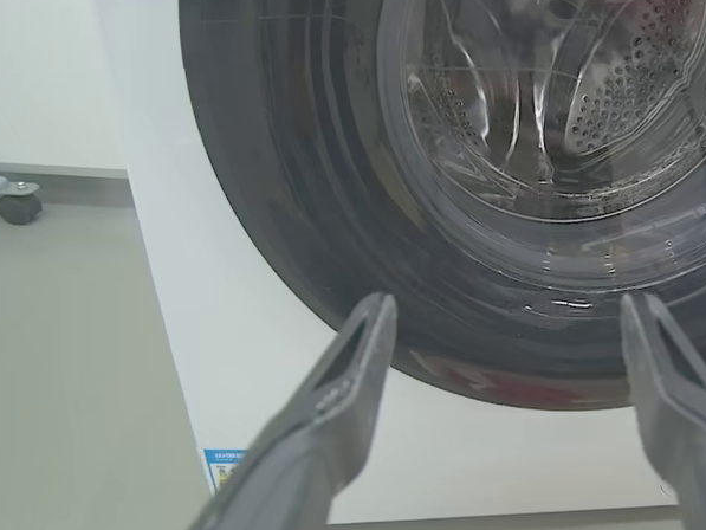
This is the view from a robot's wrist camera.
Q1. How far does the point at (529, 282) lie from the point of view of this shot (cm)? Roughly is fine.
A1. Depth: 42 centimetres.

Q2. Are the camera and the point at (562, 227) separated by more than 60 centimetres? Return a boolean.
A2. false

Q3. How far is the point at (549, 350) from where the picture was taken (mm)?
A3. It's about 420 millimetres away.

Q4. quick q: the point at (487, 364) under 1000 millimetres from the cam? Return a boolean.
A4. true

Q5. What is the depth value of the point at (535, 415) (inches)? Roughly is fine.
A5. 19 inches from the camera.

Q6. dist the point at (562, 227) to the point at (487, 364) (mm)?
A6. Approximately 123 millimetres.

